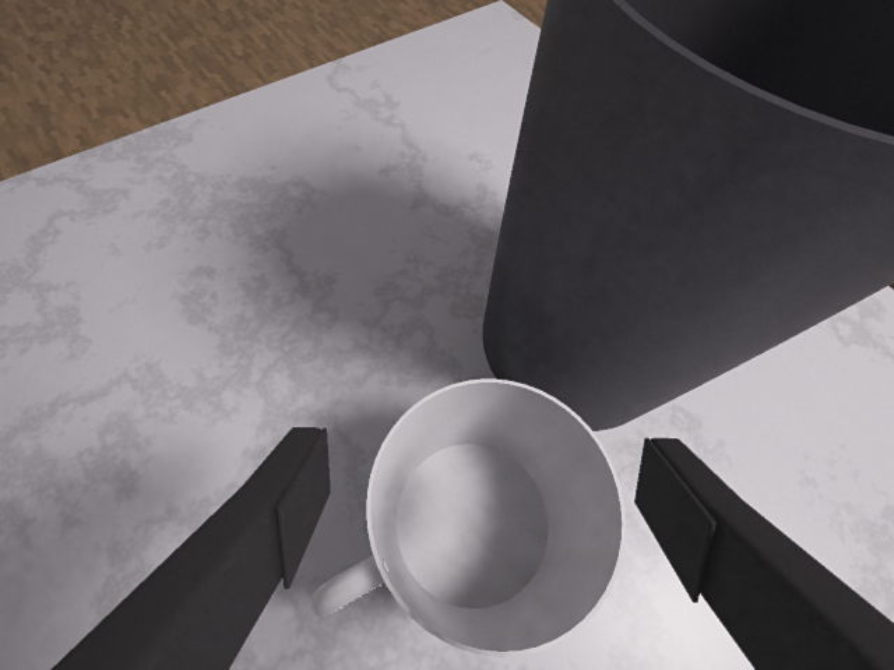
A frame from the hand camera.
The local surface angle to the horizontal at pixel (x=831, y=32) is 88 degrees.
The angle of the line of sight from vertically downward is 28 degrees.
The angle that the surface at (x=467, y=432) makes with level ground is 82 degrees.
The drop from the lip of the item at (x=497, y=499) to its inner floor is 0.070 m.
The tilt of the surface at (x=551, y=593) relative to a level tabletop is 83 degrees.
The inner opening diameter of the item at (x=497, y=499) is 0.091 m.
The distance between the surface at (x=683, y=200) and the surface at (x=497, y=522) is 0.177 m.
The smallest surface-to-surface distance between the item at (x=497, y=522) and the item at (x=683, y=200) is 0.016 m.
